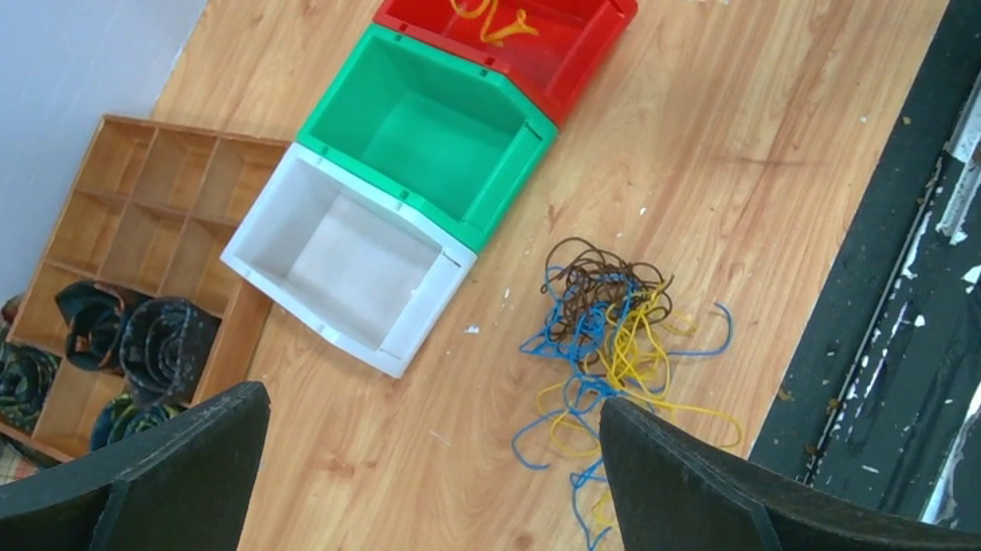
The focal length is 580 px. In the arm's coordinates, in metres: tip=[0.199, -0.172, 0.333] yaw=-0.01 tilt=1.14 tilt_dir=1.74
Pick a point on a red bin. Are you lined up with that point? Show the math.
Red bin: at (572, 47)
Where the gripper would land, going straight down: (587, 446)
Offset right in the picture ≈ 0.007 m, after correcting for the viewing angle (in raw pixels, the point is left of the landing spot)
Offset up in the picture ≈ 0.309 m
Picture right, in the arm's axes = (cos(yaw), sin(yaw)) = (cos(-0.01), sin(-0.01)) = (1.000, -0.010)
Picture up, in the arm's axes = (-sin(yaw), cos(yaw)) = (0.010, 1.000)
Move = offset right · picture right + offset up · picture up = 0.007 · (1.000, -0.010) + 0.309 · (0.010, 1.000) = (0.010, 0.309) m
Target = tip + move = (0.199, -0.172) + (0.010, 0.309) = (0.209, 0.137) m
Length of the move = √(0.010² + 0.309²) = 0.309 m
Lined up (within 0.02 m)? 0.309 ≥ 0.02, so no
